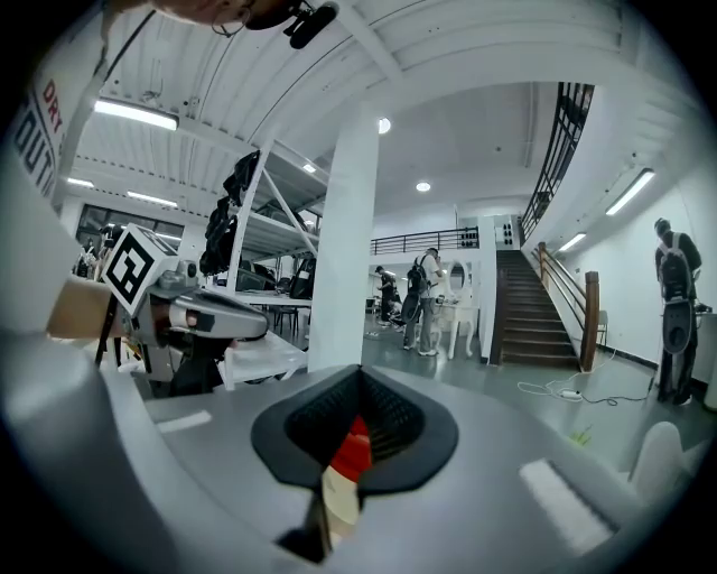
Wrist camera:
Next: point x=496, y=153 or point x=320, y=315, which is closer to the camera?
point x=320, y=315
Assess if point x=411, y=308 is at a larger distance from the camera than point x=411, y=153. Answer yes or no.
no
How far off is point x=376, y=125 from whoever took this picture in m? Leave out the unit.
1.12
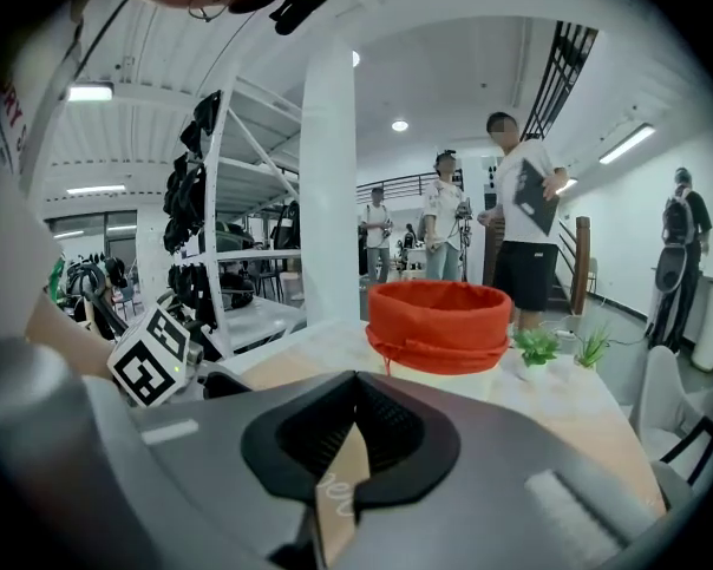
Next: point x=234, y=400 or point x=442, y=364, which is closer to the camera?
point x=234, y=400
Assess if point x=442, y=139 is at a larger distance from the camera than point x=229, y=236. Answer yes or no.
yes
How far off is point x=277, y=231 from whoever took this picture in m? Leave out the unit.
0.96
